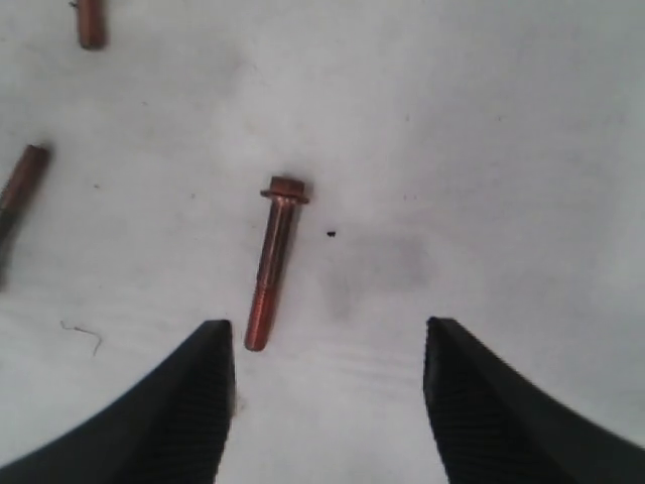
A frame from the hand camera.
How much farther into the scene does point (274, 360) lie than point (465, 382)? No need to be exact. 12 centimetres.
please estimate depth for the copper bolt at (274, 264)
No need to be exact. 21 centimetres.
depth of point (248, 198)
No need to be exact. 22 centimetres.
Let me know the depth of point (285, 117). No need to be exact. 21 centimetres.
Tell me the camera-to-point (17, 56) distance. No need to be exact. 22 centimetres.
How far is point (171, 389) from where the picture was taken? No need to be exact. 8 centimetres.
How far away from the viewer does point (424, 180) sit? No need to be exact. 21 centimetres.
